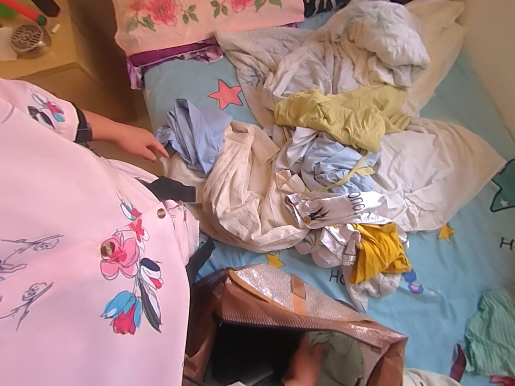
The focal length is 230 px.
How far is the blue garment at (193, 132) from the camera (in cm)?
81.3
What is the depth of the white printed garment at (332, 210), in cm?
67.9
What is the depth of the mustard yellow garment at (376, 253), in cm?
66.9
